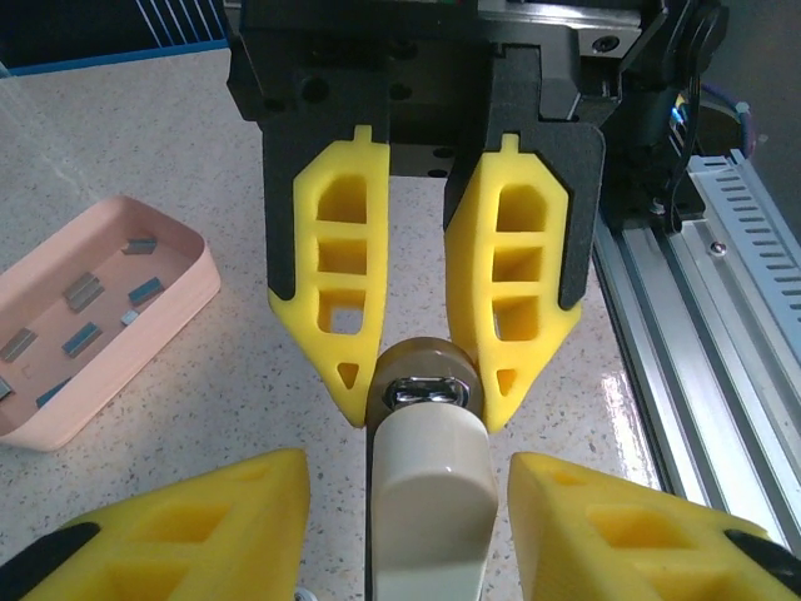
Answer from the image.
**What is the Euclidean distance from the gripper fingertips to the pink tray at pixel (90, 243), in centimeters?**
roughly 40.6 centimeters

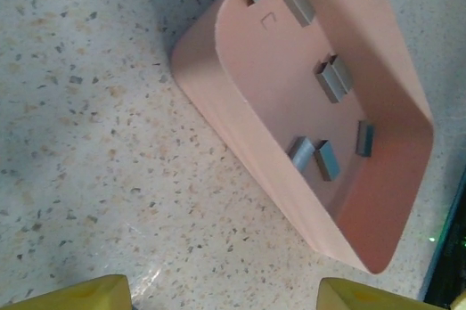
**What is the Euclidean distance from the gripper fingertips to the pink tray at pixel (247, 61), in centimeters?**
roughly 13.7 centimeters

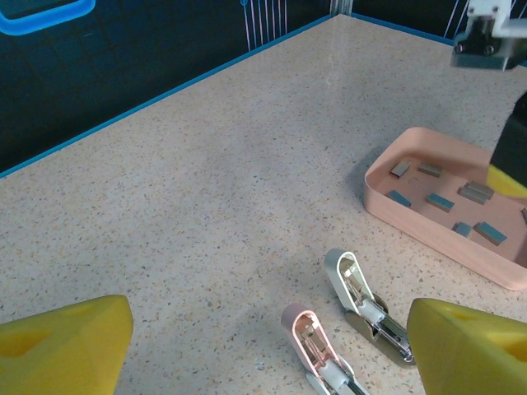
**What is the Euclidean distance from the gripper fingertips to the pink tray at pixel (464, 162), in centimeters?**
roughly 37.1 centimeters

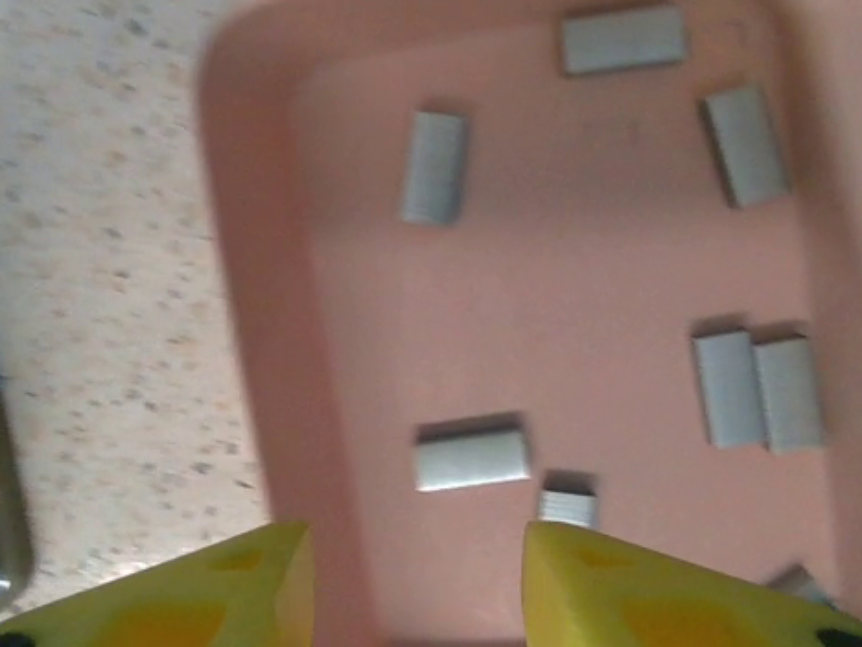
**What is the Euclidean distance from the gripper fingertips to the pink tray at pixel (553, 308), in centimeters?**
roughly 9.3 centimeters

